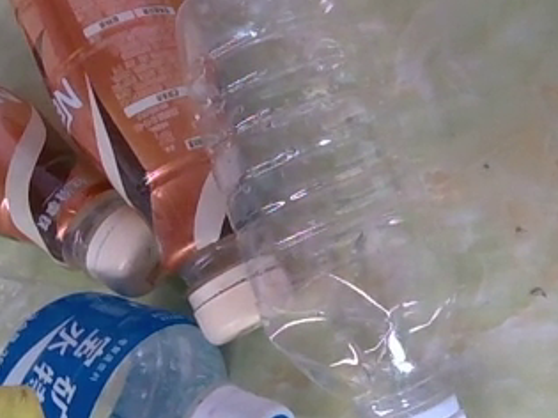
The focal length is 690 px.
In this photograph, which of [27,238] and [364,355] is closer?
[364,355]

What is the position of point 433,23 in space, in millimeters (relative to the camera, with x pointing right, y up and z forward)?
(52, 63, 227)

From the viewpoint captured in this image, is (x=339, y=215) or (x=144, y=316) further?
(x=144, y=316)

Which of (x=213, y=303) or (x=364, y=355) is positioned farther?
(x=213, y=303)

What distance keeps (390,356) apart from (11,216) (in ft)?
0.515

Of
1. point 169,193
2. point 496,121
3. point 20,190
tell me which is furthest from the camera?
point 20,190

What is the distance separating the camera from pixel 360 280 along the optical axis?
19.6 centimetres

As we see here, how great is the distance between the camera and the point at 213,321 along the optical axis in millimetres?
228

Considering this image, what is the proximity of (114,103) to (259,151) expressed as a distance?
6.0 cm

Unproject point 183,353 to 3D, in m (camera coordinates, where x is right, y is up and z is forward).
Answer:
(-0.029, -0.045, 0.229)

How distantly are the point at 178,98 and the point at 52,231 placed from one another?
0.072 m

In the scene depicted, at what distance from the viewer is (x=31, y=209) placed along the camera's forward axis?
0.879ft

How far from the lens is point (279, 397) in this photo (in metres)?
0.248

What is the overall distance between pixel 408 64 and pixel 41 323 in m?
0.147

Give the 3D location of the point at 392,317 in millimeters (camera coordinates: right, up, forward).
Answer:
(32, -30, 194)

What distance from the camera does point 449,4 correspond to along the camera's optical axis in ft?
0.735

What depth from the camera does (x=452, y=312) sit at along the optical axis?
213mm

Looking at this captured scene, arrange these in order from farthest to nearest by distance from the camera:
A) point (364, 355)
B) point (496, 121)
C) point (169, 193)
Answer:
1. point (169, 193)
2. point (496, 121)
3. point (364, 355)

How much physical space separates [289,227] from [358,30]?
8.7 cm

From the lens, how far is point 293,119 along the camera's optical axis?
0.199 metres

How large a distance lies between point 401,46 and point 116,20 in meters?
0.097

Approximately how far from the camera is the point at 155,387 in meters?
0.219

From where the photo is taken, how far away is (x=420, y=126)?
0.226 metres
